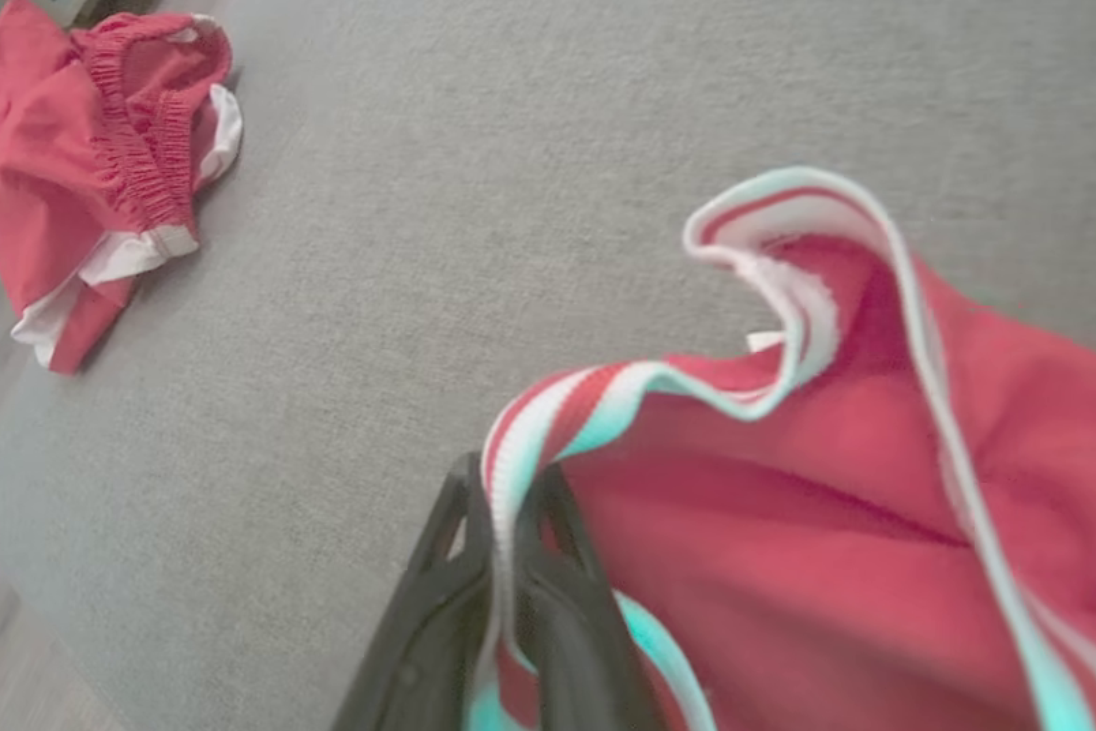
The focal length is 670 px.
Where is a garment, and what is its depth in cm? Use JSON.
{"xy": [97, 135], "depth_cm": 31.0}
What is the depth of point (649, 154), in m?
0.206
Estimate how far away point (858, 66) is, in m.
0.179
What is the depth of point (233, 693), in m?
0.244
